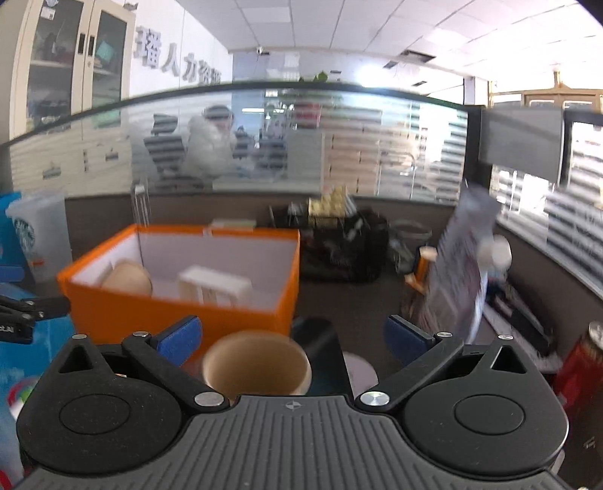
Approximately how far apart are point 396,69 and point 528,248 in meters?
5.21

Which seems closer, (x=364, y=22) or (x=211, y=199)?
(x=211, y=199)

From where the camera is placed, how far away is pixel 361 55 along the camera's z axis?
401.6 cm

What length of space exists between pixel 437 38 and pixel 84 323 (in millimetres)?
4453

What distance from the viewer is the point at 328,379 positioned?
11.15 inches

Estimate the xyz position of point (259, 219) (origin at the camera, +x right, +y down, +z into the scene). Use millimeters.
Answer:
(-61, -61, 550)

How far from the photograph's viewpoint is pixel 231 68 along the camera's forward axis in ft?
13.62

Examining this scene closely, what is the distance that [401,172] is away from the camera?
0.50m

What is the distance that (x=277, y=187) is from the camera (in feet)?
1.75

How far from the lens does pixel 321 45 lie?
369.9 centimetres

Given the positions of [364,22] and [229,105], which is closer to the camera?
[229,105]

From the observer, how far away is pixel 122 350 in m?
0.08

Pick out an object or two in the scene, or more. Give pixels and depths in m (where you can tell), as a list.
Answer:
- red canister (580, 373)
- printed leaflet (460, 271): 0.203 m

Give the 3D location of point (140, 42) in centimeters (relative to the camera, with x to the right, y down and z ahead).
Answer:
(-124.0, -171.4, 158.9)

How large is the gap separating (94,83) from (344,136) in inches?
50.28

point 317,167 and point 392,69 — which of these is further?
point 392,69

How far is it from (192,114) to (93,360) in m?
0.54

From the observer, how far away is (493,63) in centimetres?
278.8
